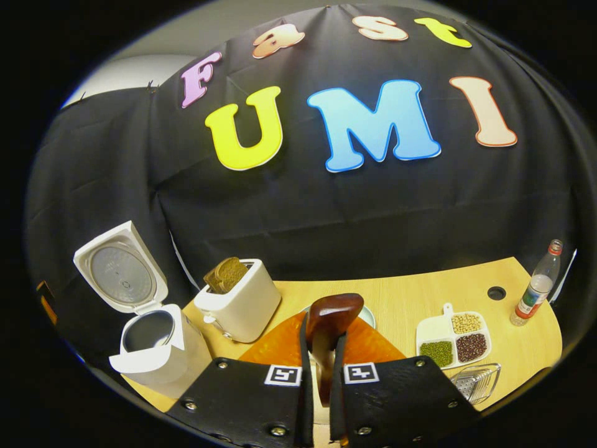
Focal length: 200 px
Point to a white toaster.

column 240, row 305

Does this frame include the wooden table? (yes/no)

yes

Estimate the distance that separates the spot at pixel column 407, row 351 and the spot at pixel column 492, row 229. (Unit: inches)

20.4in

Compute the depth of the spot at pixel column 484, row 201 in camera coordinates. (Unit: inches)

16.2in

